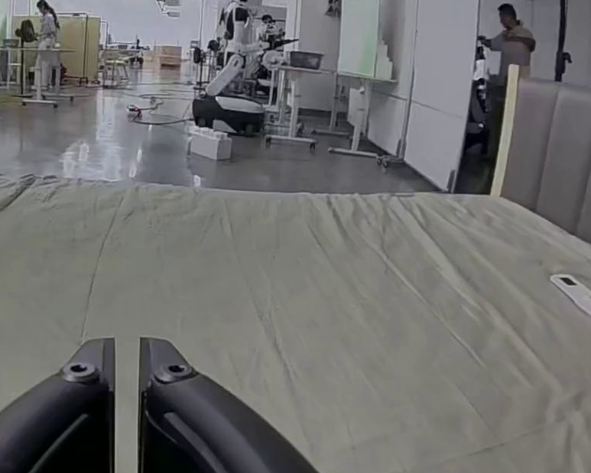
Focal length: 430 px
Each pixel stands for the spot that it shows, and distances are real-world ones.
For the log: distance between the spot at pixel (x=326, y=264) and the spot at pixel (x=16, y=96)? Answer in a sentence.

It's about 5741 mm.

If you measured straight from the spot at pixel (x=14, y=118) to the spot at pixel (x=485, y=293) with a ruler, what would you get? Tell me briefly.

Roughly 4689 mm.

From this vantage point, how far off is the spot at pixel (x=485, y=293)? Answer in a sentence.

The camera is 712 mm from the spot at pixel (x=485, y=293).

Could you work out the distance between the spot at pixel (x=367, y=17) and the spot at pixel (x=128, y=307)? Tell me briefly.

Around 4011 mm, point to point.

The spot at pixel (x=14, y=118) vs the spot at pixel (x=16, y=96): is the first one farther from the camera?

No

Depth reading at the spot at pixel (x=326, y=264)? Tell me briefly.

731 mm from the camera.

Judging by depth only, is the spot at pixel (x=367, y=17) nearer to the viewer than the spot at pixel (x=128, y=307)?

No

